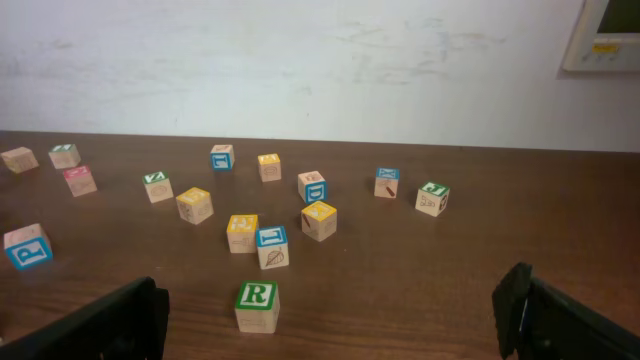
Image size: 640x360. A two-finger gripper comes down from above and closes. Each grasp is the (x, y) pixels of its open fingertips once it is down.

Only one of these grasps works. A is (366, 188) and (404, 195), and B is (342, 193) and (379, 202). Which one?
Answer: A

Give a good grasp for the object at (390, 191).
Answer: [[370, 187], [402, 191]]

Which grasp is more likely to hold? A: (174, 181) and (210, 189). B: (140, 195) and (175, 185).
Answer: B

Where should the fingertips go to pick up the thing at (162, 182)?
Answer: [[143, 187], [177, 196]]

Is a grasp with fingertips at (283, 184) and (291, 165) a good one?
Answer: No

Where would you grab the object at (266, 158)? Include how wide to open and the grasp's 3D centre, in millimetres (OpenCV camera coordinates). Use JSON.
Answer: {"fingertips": [[251, 173], [289, 173]], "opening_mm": 58, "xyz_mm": [-72, -8, 501]}

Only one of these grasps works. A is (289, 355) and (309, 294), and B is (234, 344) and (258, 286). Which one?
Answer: B

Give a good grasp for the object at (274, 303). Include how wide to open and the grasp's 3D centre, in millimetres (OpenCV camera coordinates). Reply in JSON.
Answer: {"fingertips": [[230, 311], [290, 316]], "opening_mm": 53, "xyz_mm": [-50, 117, 281]}

